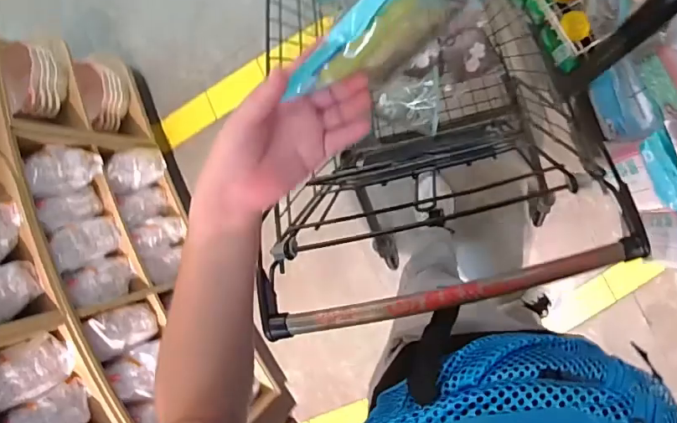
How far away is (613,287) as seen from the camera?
1.323 m

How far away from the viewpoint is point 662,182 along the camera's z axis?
0.866 m

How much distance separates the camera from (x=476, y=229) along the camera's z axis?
1385mm

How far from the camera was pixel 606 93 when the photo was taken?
3.246 ft

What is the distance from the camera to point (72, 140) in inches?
44.86

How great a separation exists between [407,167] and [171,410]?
524mm

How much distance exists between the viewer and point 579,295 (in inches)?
51.86

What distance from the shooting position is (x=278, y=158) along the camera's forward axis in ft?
1.323

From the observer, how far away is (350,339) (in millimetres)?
1498

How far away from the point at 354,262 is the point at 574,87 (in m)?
0.787

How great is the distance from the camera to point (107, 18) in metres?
1.819

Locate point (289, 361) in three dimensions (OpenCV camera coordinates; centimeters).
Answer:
(-16.3, 46.4, 153.9)

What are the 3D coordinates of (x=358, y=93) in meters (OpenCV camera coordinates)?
(0.015, -0.089, 0.385)

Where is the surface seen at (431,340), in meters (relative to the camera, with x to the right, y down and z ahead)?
(0.089, 0.133, 0.505)
